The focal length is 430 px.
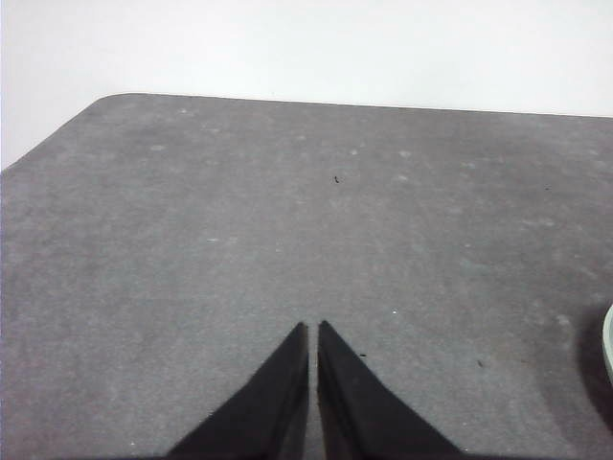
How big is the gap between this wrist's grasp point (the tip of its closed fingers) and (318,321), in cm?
17.1

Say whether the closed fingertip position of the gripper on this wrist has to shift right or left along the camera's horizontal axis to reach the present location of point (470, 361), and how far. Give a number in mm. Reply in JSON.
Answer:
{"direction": "right", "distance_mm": 96}

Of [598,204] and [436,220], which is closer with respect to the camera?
[436,220]

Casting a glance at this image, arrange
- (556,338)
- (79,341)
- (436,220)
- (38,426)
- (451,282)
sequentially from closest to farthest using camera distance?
(38,426) → (79,341) → (556,338) → (451,282) → (436,220)

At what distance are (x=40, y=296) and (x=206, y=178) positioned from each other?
0.668 ft

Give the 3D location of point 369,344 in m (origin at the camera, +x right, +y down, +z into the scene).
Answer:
(0.035, 0.073, 0.277)

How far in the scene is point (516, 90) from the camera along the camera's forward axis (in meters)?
0.71

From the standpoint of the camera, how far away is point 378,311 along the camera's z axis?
0.992ft

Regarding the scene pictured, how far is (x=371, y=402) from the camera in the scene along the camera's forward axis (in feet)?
0.26

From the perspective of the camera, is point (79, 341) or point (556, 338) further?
point (556, 338)

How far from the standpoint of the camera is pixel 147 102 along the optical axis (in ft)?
2.15

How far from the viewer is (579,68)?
69.3cm

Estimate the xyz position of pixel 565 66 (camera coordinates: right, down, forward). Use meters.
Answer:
(0.398, -0.259, 0.690)

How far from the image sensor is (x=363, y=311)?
301 millimetres

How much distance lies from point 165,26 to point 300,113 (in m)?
0.23

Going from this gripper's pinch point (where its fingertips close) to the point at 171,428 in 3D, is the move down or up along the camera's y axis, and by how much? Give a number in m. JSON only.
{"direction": "down", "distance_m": 0.071}

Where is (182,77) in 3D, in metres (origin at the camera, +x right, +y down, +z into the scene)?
(-0.202, -0.236, 0.673)

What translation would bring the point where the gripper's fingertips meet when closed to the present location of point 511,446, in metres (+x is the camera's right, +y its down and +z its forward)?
(0.101, 0.081, 0.102)

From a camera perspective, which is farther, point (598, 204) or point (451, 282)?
point (598, 204)

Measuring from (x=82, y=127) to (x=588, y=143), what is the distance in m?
0.69

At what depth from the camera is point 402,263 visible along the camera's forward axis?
1.157ft

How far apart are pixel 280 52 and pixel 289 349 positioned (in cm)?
63.3

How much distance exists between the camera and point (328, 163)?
511 millimetres

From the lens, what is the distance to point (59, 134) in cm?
53.2

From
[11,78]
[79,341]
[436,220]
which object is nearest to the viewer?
[79,341]

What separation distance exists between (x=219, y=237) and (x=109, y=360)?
0.14m

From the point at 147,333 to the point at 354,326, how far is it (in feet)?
0.43
